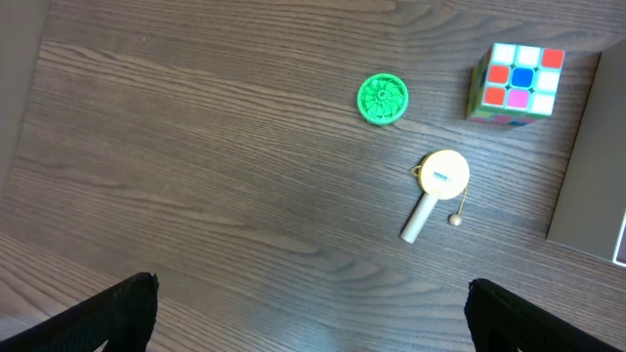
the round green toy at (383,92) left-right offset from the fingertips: 7.0cm right
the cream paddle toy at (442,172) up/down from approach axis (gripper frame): 6.3cm down
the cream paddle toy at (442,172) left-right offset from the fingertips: 12.8cm right
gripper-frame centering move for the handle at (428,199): 11.5cm right, 8.9cm down
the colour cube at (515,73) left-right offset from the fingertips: 17.2cm right
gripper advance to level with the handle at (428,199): 20.6cm
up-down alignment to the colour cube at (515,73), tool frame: 3.3cm up
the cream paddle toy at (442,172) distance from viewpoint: 31.5cm
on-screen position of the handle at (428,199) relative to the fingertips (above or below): above
